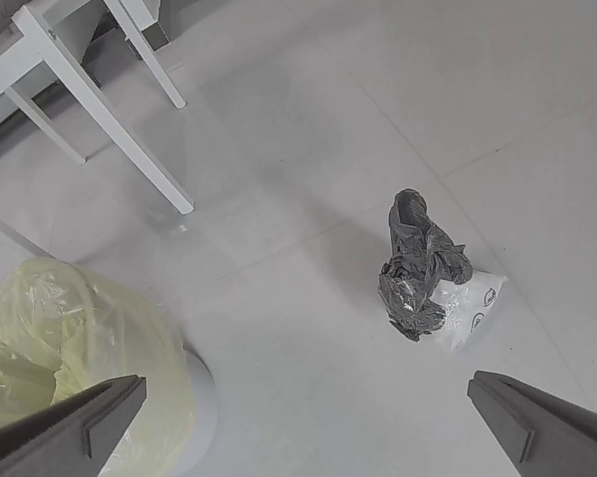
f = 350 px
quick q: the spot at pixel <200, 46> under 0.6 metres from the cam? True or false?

false

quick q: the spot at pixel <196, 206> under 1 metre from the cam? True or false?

true

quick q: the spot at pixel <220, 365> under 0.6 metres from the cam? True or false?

true

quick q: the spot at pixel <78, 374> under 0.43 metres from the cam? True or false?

true

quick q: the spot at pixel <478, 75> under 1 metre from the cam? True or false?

true

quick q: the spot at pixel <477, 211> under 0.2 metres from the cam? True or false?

false

